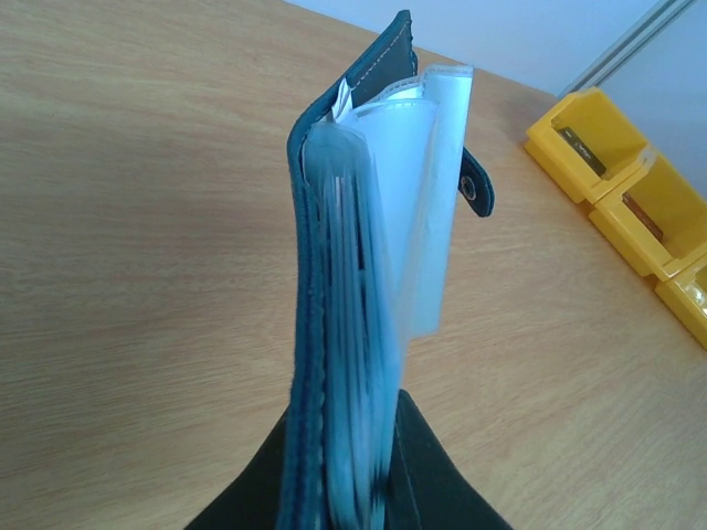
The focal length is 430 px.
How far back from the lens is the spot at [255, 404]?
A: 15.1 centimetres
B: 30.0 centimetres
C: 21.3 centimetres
C

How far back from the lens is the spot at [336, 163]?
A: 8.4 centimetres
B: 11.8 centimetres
A

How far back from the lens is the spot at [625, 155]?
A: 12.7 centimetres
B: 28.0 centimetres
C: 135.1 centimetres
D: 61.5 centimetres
D

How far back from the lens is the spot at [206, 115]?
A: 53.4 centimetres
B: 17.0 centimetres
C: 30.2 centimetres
C

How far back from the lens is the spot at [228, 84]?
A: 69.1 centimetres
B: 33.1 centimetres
B

